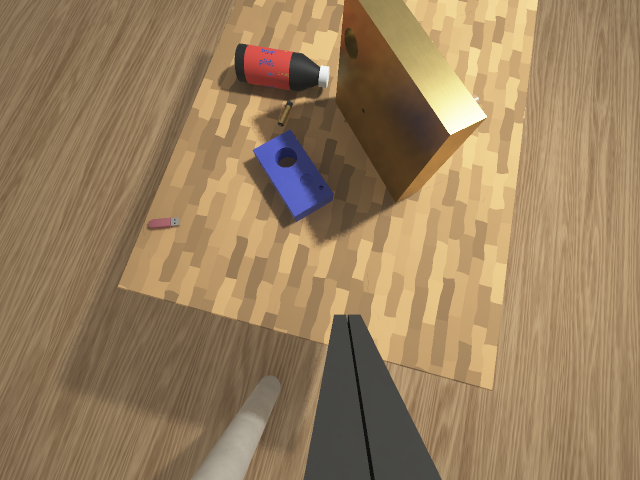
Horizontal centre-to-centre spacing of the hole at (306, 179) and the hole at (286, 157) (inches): 1.9
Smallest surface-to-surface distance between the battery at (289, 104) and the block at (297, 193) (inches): 1.1
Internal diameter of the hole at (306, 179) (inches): 0.8
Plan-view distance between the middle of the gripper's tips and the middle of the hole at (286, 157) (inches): 8.9
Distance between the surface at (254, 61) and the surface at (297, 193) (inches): 8.7
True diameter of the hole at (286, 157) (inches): 1.3
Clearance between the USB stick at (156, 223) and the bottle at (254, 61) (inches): 9.7
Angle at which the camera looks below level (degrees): 78
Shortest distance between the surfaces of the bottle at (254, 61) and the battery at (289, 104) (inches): 0.7
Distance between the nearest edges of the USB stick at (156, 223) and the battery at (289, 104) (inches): 8.6
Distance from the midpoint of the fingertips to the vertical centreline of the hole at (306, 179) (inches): 7.2
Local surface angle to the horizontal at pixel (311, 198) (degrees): 1
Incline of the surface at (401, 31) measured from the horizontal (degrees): 0
